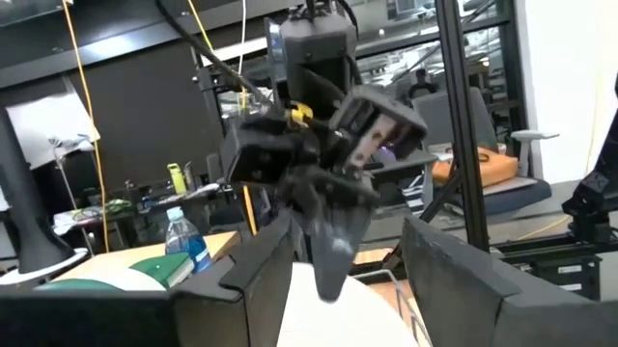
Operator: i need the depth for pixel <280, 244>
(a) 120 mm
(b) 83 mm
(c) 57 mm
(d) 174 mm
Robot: b
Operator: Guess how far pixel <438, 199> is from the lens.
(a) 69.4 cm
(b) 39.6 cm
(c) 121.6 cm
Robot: a
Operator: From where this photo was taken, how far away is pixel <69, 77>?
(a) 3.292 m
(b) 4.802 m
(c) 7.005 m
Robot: a
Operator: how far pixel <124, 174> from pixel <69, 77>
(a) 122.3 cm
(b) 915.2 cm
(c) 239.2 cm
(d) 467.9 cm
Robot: a
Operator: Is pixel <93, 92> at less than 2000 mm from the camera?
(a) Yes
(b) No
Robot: b
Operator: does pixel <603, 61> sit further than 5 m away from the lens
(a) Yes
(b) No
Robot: b
